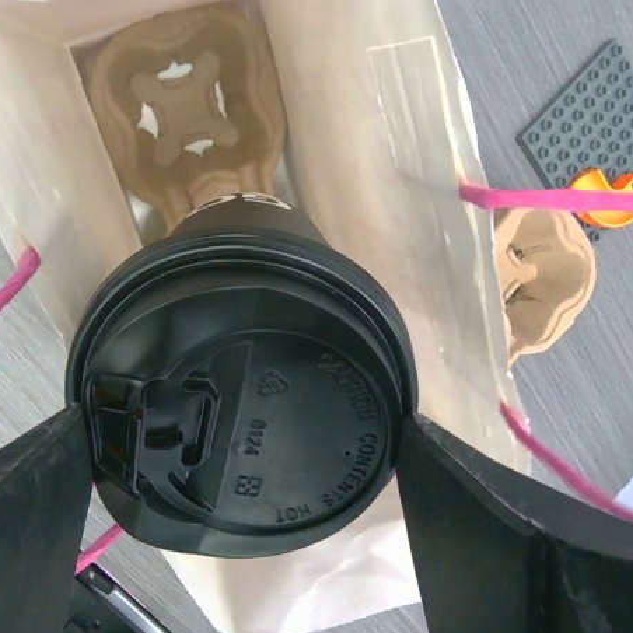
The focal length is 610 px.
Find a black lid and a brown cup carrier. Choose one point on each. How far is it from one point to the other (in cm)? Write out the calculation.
Black lid: at (241, 363), depth ≈ 13.3 cm
Brown cup carrier: at (542, 245), depth ≈ 46.9 cm
Difference across the image ≈ 23.9 cm
Depth difference = 46.9 − 13.3 = 33.6 cm
Distance = √(difference across the image² + depth difference²) = √(23.9² + 33.6²) = 41.2 cm
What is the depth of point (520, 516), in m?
0.08
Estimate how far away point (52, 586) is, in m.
0.11
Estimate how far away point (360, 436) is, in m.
0.14
